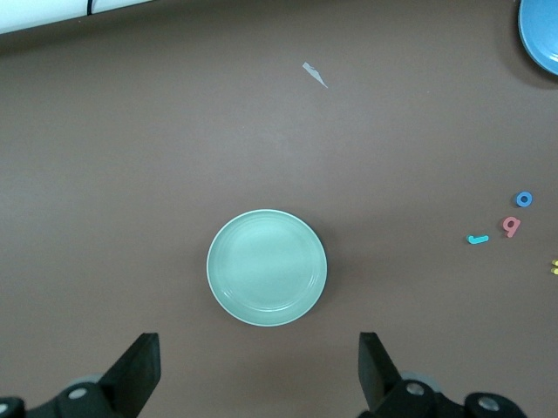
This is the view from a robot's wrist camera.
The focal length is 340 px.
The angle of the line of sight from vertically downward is 6 deg.
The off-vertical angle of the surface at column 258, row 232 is 88 deg.
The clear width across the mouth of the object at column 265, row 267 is 18.6 cm.
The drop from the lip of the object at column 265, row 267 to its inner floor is 1.9 cm.
